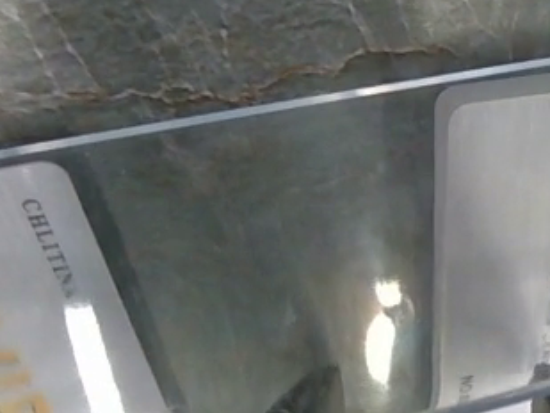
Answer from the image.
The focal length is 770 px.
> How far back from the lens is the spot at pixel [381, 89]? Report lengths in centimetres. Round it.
11 cm
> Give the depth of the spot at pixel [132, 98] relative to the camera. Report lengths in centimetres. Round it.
12 cm
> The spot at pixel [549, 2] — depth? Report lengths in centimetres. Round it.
11 cm
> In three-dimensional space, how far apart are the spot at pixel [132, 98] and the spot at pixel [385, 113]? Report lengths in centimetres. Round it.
4 cm
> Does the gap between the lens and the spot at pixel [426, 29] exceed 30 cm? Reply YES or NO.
NO
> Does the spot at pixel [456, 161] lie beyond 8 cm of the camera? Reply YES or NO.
YES
